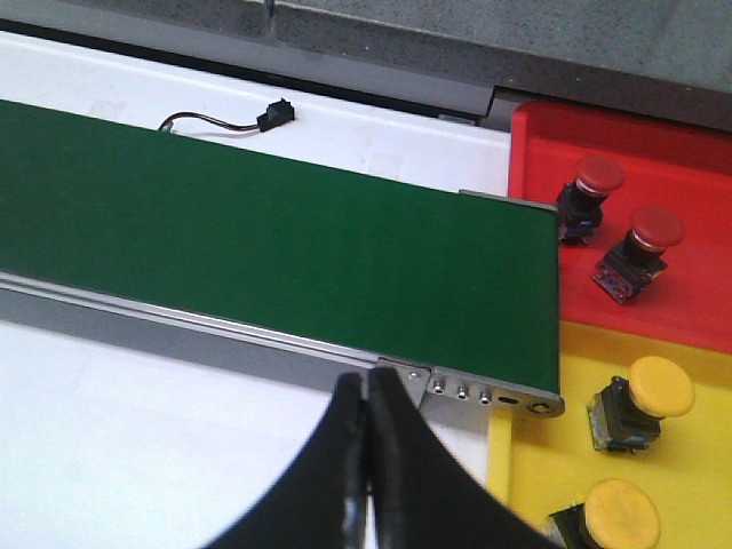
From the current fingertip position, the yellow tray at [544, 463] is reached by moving 117 mm to the right, 188 mm down and 210 mm forward.
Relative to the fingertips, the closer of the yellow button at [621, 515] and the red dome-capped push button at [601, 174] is the yellow button.
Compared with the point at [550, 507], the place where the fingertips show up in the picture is higher.
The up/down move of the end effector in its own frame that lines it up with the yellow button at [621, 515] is 151 mm down.
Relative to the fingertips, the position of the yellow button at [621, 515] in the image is lower.
